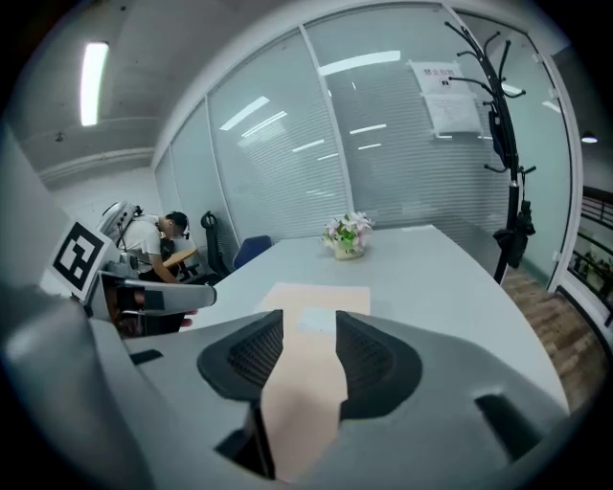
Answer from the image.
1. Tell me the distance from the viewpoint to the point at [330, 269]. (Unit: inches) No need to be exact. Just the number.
20
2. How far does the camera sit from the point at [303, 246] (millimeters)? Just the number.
828
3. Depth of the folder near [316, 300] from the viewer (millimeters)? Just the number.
285
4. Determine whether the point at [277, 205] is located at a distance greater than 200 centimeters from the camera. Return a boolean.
false
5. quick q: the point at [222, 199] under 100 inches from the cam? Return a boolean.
true
